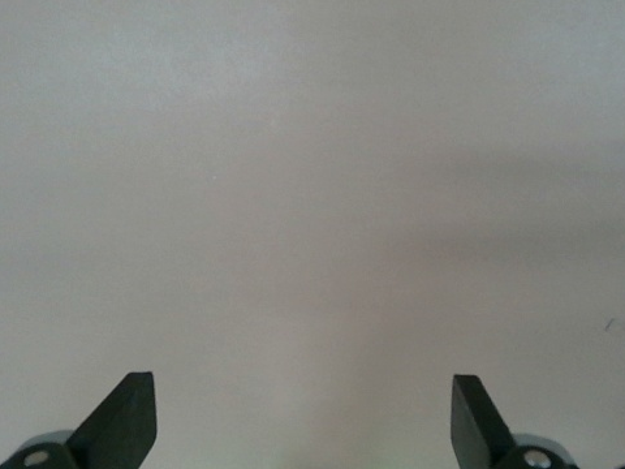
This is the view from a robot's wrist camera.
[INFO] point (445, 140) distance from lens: 58.6cm
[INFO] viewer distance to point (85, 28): 58.4cm
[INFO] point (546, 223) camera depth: 60.3cm
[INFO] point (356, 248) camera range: 62.8cm
